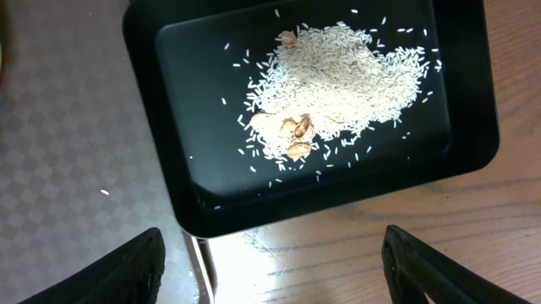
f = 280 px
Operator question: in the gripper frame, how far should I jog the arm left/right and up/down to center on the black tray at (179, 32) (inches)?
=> 3 in to the left; 3 in up.
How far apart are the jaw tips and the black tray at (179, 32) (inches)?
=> 8 in.
